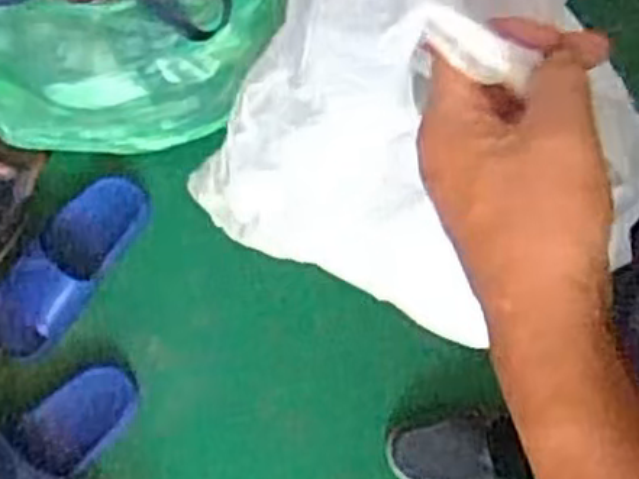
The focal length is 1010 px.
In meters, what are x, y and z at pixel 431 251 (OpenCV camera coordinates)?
(0.060, 0.006, 0.547)

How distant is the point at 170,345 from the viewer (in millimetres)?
1545

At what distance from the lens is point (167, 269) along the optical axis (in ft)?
5.099

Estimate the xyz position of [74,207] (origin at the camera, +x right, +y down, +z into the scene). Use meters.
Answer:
(-0.364, -0.048, 1.502)

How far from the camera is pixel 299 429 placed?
1557 mm

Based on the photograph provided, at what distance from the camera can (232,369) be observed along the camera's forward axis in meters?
1.566

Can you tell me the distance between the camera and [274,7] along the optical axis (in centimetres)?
125.1

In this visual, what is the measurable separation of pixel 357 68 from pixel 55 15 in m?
0.802

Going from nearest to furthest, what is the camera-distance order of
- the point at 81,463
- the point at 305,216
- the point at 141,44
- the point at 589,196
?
the point at 589,196 → the point at 305,216 → the point at 141,44 → the point at 81,463

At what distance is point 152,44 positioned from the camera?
1179 mm

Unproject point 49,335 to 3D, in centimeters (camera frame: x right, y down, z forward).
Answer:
(-38.9, 13.7, 147.3)

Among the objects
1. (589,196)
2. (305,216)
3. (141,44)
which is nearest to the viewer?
(589,196)

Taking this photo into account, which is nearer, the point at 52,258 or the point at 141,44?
the point at 141,44

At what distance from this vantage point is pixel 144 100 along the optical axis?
4.107 ft

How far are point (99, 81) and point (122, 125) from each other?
0.122m

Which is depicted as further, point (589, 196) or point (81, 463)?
point (81, 463)

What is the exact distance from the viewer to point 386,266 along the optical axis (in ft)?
1.852

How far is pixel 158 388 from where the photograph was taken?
1531 millimetres

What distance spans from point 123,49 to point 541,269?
2.900 ft

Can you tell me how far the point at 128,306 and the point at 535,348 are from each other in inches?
47.54

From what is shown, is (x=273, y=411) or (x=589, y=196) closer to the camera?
(x=589, y=196)

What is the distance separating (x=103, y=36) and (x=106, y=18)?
0.075 feet

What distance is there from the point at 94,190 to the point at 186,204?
14.3cm
